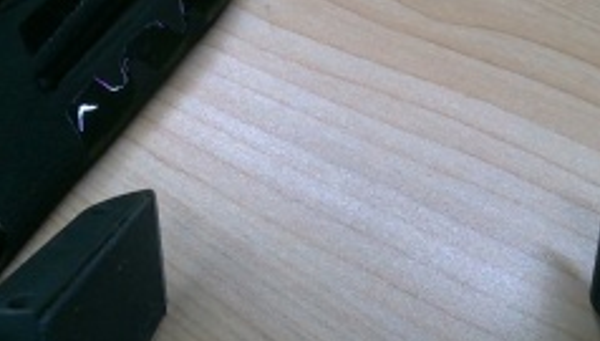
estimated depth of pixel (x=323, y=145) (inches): 4.7
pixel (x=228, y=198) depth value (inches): 4.5
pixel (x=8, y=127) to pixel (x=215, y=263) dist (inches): 2.1
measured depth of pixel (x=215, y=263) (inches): 4.3
